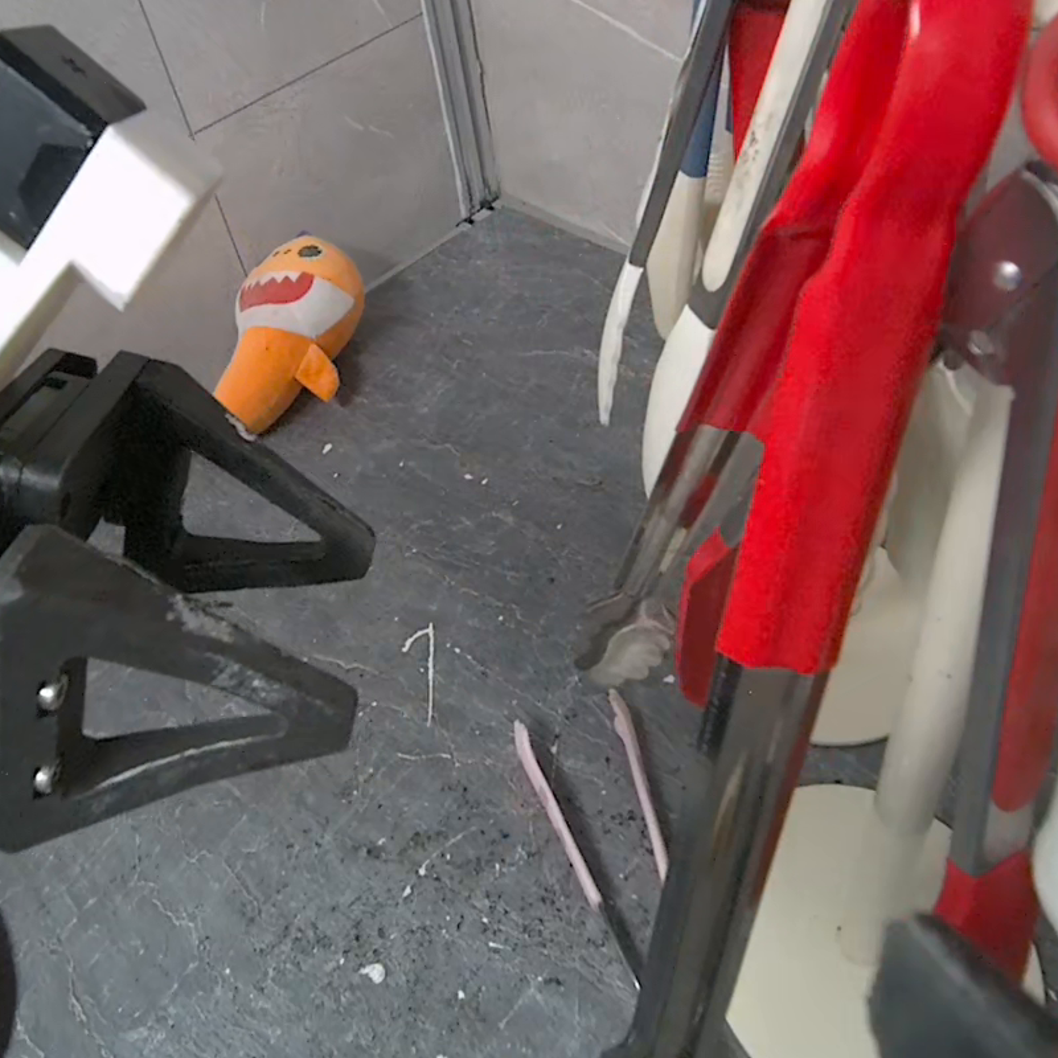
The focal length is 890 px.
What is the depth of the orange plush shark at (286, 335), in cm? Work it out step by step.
True span ≈ 8.7 cm
Edges: (237, 321), (340, 352)
Span in pixels = sqrt((340 - 237)^2 + (352 - 321)^2) = 108 px
Distance = focal length * true span / span in pixels = 890 * 8.7 / 108 = 71.7 cm
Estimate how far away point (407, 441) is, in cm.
70.4
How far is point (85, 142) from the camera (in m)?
0.158
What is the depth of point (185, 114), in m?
0.774
